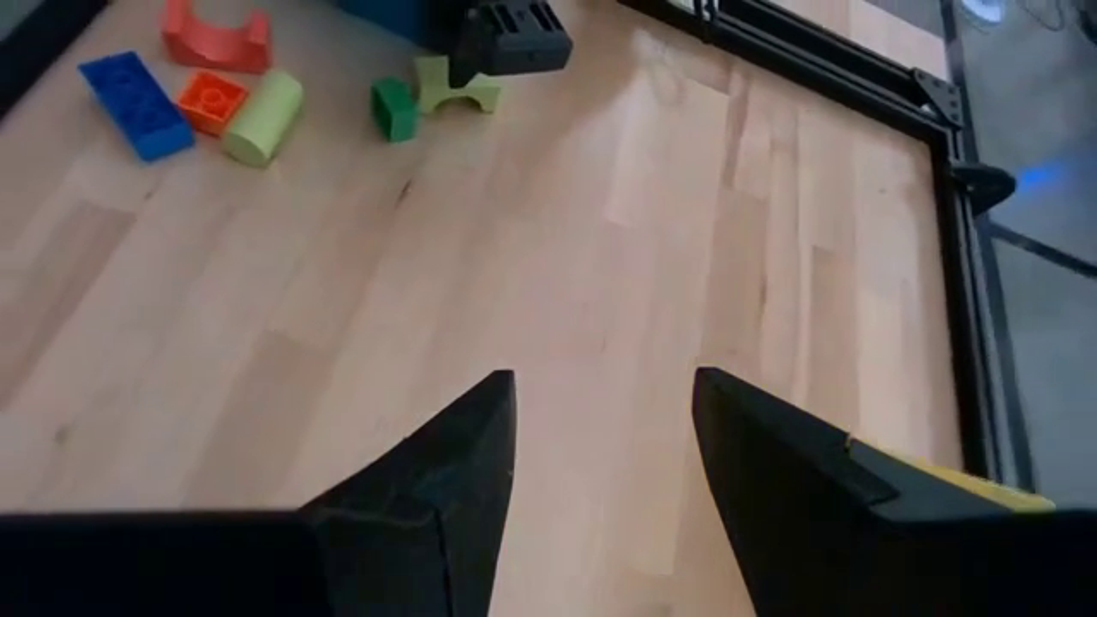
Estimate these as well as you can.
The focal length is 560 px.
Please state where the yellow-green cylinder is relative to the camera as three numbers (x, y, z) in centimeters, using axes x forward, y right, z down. (35.1, -18.2, -12.2)
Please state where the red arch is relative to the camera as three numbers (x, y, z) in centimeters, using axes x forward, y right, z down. (37.0, -22.0, -18.7)
